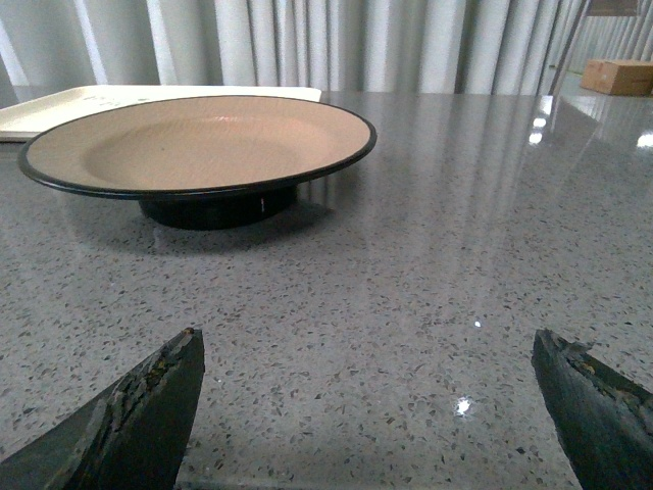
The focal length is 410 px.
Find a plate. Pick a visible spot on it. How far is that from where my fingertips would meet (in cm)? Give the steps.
Where the fingertips would meet: at (358, 341), depth ≈ 10.0 cm
Plate: at (199, 149), depth ≈ 33.2 cm
Ahead = object depth - fingertip depth = 33.2 - 10.0 = 23.2 cm
Right of the fingertips ≈ -11.2 cm
Down from the fingertips ≈ -10.5 cm
Straight-line distance = sqrt(ahead^2 + right^2 + down^2) = sqrt(23.2^2 + (-11.2)^2 + (-10.5)^2) = 27.8 cm
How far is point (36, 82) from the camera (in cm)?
71.8
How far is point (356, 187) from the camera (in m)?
0.321
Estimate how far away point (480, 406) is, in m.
0.144
